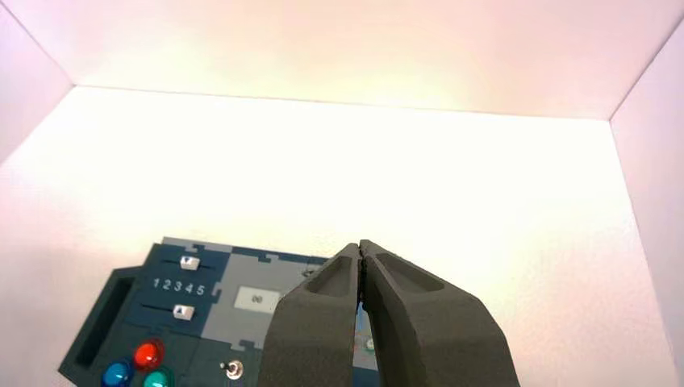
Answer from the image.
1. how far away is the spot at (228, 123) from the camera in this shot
66.9 centimetres
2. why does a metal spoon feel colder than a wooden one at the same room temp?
Metal conducts heat away from your hand faster than wood does.
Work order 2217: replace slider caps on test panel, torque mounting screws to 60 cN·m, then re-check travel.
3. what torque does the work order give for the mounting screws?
60 cN·m
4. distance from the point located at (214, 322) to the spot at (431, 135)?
44.2 centimetres
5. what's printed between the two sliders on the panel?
The numbers 1 to 5 are printed in a row in a light colour.
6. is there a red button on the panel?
Yes, there's a red button near the panel's lower left.
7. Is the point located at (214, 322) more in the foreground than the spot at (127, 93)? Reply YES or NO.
YES
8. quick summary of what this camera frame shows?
A dark gripper is over a control panel with sliders, coloured buttons and a toggle switch, in a bright, pale-walled space.
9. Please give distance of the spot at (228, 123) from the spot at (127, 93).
29.3 centimetres
